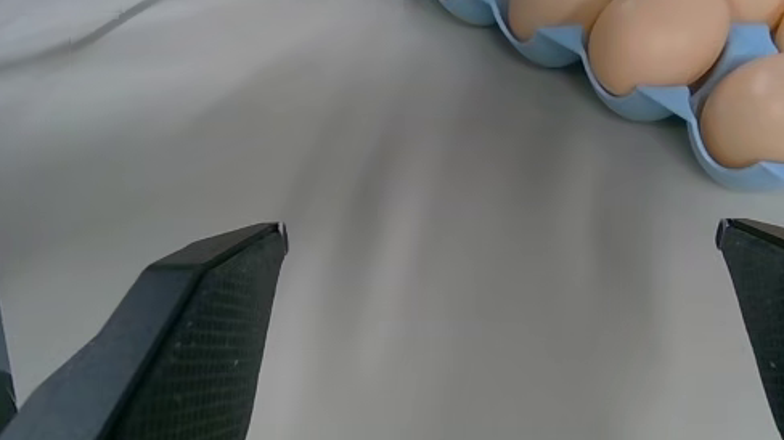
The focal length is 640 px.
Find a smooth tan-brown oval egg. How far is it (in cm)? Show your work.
Pixel: (783, 108)
Opposite edges: (773, 57), (780, 161)
Size in pixels = √((780 - 773)² + (161 - 57)²) = 104 px
Actual size ≈ 3.5 cm
Distance from the camera = focal length × actual size / size in pixels = 640 × 3.5 / 104 = 21.5 cm
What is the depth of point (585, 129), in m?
0.245
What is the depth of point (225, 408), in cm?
7.7
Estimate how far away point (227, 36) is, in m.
0.300
